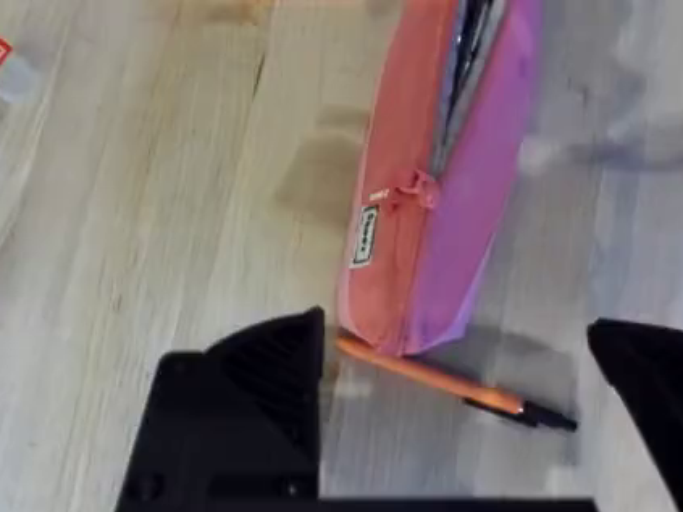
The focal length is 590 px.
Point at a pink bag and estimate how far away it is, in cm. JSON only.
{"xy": [438, 160], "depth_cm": 28.3}
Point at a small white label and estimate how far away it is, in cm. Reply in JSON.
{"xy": [367, 220], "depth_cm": 31.9}
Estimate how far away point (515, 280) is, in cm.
36.0
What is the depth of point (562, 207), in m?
0.366
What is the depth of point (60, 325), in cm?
37.6
